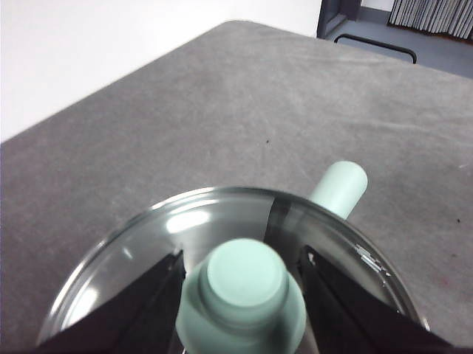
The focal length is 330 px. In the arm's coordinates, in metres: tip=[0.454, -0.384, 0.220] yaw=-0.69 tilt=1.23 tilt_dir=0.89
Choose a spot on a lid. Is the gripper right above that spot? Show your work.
Lid: pixel (196, 220)
Spot straight below the gripper: (244, 257)
Offset right in the image ≈ -0.030 m
Offset up in the image ≈ 0.060 m
Image right, in the arm's axes = (cos(yaw), sin(yaw)) = (cos(-0.69), sin(-0.69)) = (0.771, -0.637)
Image up, in the arm's axes = (-sin(yaw), cos(yaw)) = (0.637, 0.771)
Move = offset right × image right + offset up × image up = -0.030 × (0.771, -0.637) + 0.060 × (0.637, 0.771) = (0.015, 0.065) m
New position = tip + move = (0.454, -0.384) + (0.015, 0.065) = (0.469, -0.319) m
Length of the move = √(0.015² + 0.065²) = 0.067 m
Lined up (within 0.02 m)? 0.067 ≥ 0.02, so no
